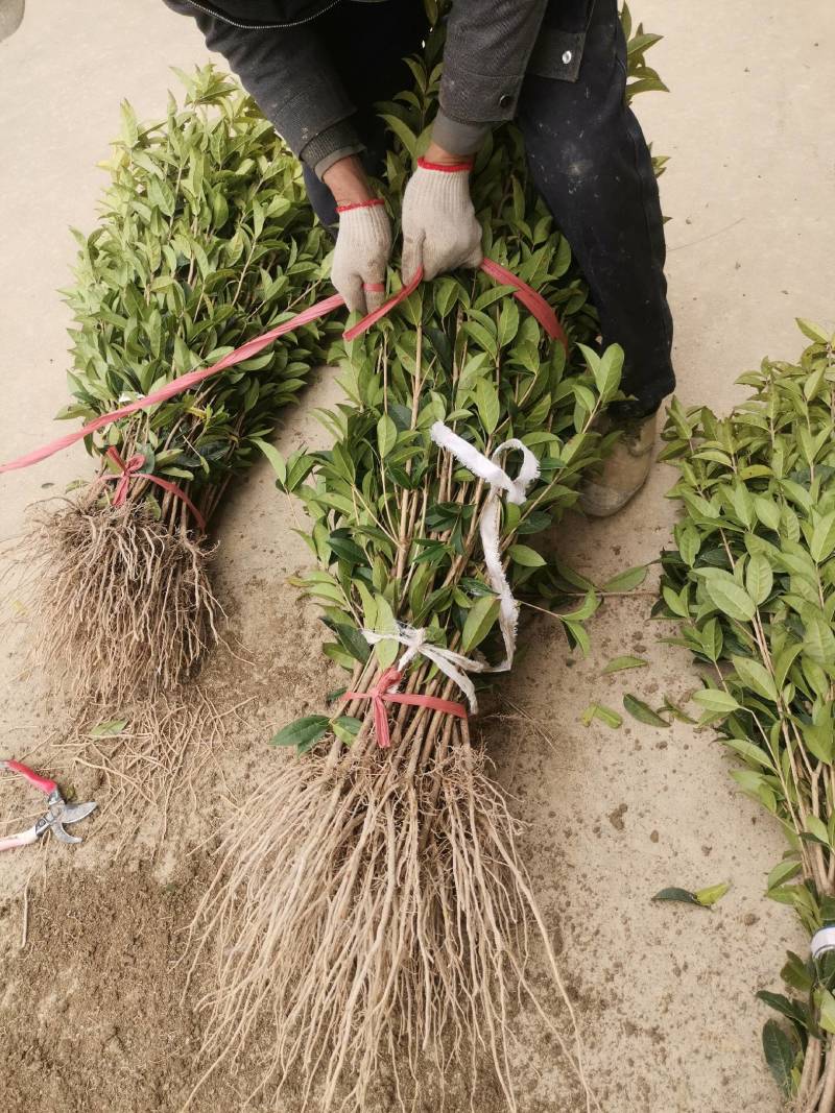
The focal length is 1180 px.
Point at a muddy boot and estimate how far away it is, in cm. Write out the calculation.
Position in the image: (620, 467)
Edges: (594, 516), (650, 414)
Span in the image = √((650 − 594)² + (516 − 414)²) = 116 px
Physical span ≈ 19.4 cm
Depth = focal length × physical span ÷ span in the image = 1180 × 19.4 ÷ 116 = 197.3 cm
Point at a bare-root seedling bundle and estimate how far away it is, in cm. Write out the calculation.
Position in the image: (412, 624)
Edges: (342, 1107), (505, 132)
Span in the image = √((505 − 342)² + (1107 − 132)²) = 989 px
Physical span ≈ 136.3 cm
Depth = focal length × physical span ÷ span in the image = 1180 × 136.3 ÷ 989 = 162.6 cm
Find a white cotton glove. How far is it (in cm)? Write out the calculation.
Position in the image: (438, 220)
Edges: (437, 274), (439, 164)
Span in the image = √((439 − 437)² + (274 − 164)²) = 110 px
Physical span ≈ 15.9 cm
Depth = focal length × physical span ÷ span in the image = 1180 × 15.9 ÷ 110 = 170.6 cm
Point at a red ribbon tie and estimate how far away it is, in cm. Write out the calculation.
Position in the image: (398, 697)
Edges: (343, 699), (466, 708)
Span in the image = √((466 − 343)² + (708 − 699)²) = 123 px
Physical span ≈ 16.4 cm
Depth = focal length × physical span ÷ span in the image = 1180 × 16.4 ÷ 123 = 157.3 cm
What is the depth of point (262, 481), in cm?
215.8
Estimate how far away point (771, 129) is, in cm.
242.8
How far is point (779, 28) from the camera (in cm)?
260.5
